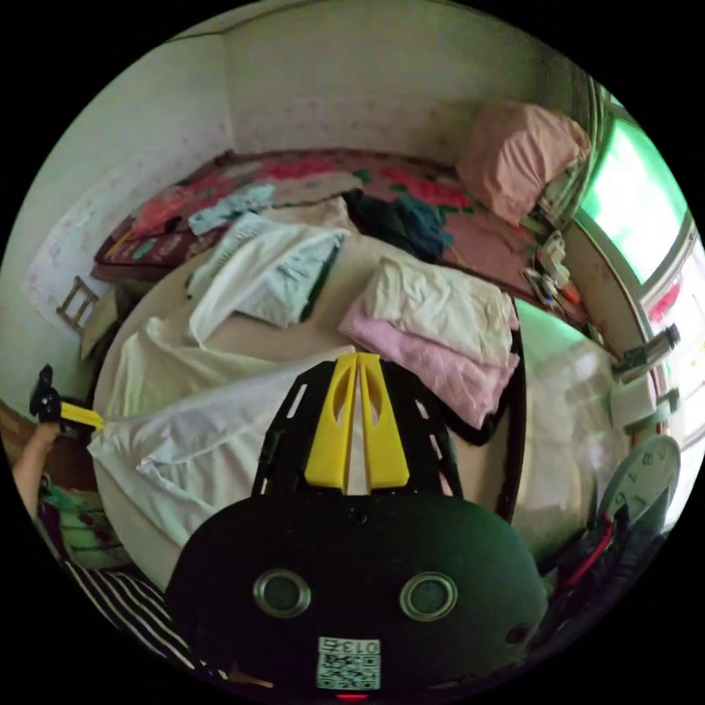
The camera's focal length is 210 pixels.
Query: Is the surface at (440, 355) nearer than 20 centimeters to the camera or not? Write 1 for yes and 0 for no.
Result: 0
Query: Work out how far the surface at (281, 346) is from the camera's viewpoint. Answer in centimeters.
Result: Around 41.5 centimeters.
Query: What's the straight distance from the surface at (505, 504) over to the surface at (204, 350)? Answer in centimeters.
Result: Somewhere around 67.0 centimeters.
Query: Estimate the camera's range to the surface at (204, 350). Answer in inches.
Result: 14.4 inches, roughly.
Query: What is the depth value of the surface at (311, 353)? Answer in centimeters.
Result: Around 41.0 centimeters.
